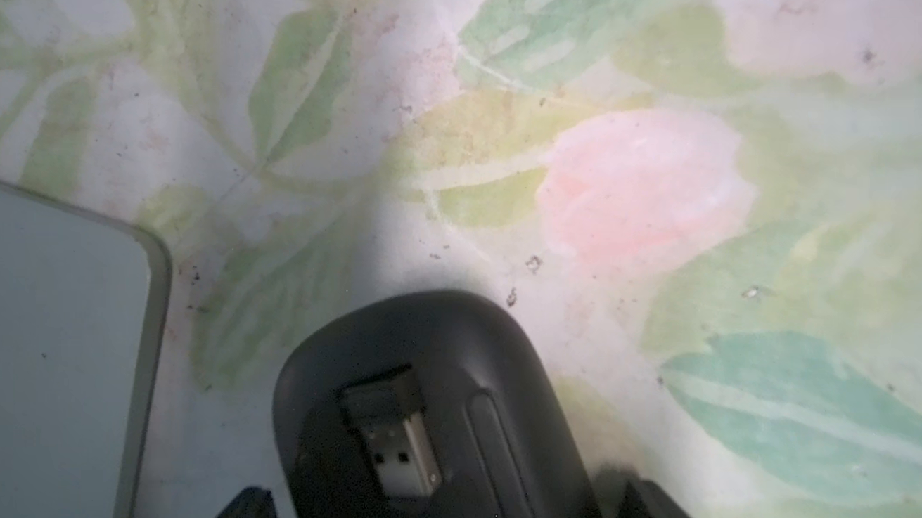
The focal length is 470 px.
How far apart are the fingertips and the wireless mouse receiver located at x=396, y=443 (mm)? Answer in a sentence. The Euclidean distance from the gripper fingertips to the wireless mouse receiver located at x=396, y=443 is 28 millimeters.
